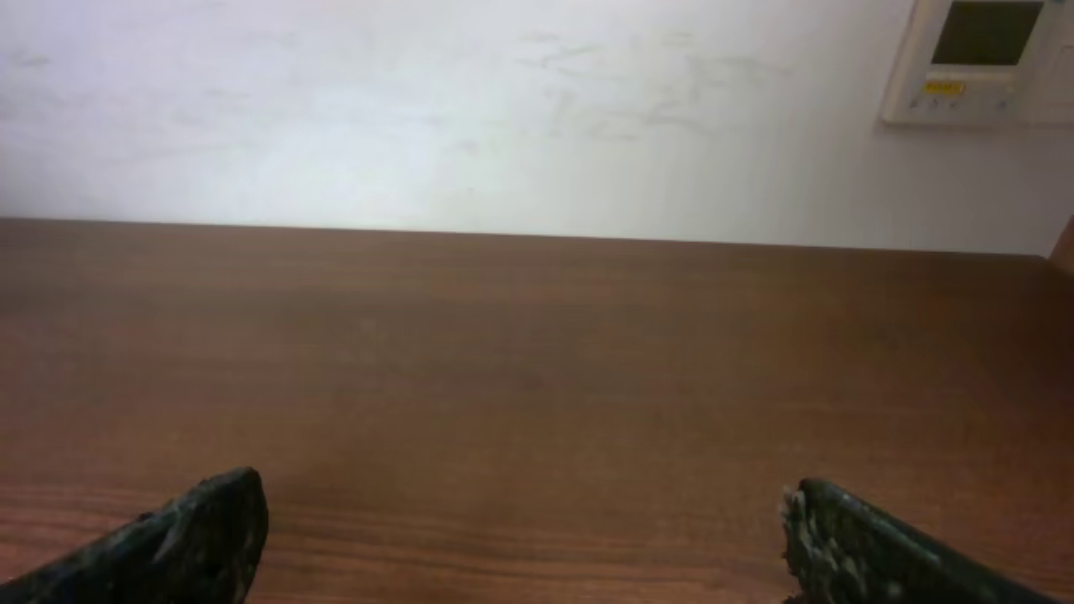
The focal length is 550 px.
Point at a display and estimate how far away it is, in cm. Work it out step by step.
Position in the image: (982, 61)
Endpoints: (942, 32), (1031, 32)
Span in pixels = 1031 - 942 = 89 px
Real span: about 8.1 cm
Depth = focal length * real span / span in pixels = 550 * 8.1 / 89 = 50.1 cm
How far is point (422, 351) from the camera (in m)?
0.425
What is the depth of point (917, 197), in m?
0.595
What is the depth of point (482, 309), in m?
0.486
